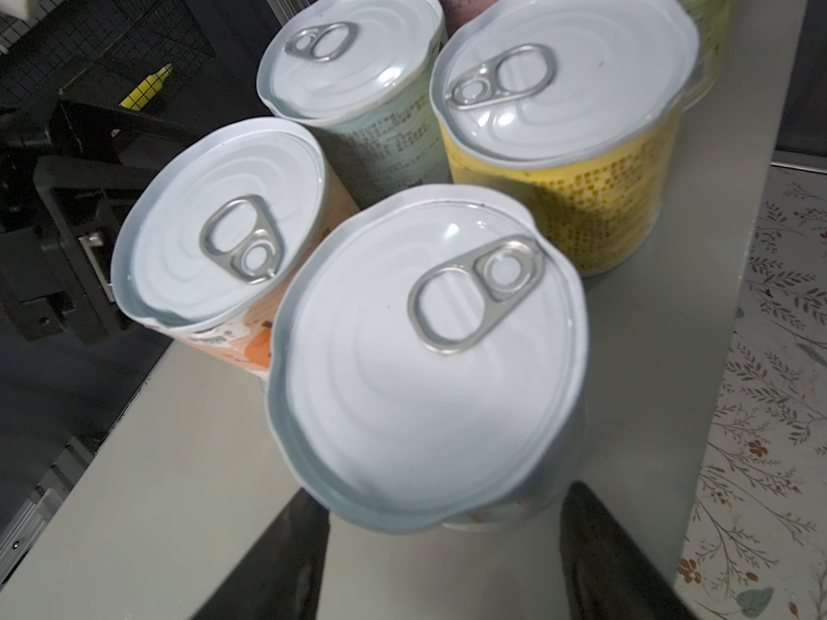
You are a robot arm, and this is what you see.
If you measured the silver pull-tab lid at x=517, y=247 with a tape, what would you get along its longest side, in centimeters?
3.1 cm

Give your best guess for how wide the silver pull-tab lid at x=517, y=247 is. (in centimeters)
1.7 cm

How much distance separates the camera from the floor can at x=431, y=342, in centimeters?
8.5 cm

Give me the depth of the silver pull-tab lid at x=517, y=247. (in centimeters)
9.0 cm

